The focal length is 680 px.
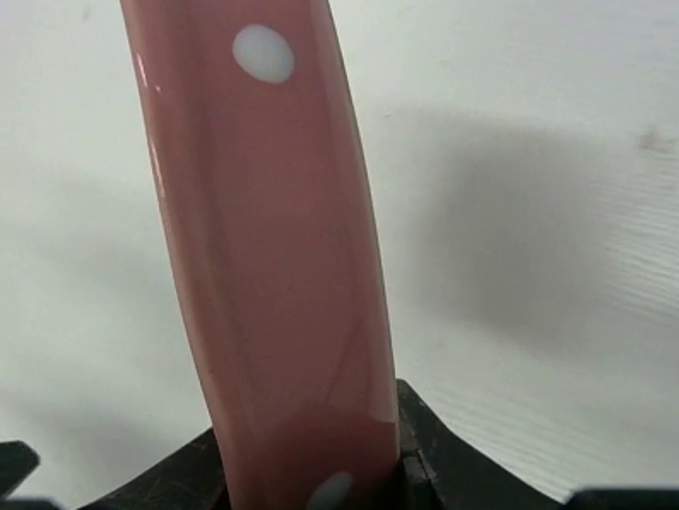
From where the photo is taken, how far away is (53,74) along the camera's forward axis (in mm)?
485

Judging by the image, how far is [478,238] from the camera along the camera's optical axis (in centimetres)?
34.6

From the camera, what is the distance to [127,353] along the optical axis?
0.436 metres

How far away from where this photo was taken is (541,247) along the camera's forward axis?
0.332 meters

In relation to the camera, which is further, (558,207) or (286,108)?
(558,207)

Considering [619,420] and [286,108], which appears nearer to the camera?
[286,108]

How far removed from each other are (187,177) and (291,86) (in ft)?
0.055

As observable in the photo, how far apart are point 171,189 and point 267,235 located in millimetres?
12

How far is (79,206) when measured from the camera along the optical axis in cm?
46.5

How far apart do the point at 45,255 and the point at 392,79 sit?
0.905ft

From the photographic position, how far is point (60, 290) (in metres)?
0.466

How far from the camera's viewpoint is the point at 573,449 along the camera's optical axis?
12.47 inches

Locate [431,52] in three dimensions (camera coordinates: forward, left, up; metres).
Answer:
(0.365, -0.049, 0.107)

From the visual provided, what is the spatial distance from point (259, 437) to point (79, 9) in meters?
0.474

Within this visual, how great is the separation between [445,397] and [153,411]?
193mm

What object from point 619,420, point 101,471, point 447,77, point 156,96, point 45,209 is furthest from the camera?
point 45,209

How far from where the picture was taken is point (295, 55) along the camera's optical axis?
0.081 metres

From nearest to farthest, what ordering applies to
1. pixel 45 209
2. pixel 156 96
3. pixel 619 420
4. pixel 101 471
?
pixel 156 96 < pixel 619 420 < pixel 101 471 < pixel 45 209

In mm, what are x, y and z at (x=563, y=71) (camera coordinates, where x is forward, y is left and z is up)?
(335, -109, 89)

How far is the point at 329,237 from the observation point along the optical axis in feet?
0.274

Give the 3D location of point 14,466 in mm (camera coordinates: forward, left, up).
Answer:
(276, 137, -89)

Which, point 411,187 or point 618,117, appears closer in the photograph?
point 618,117
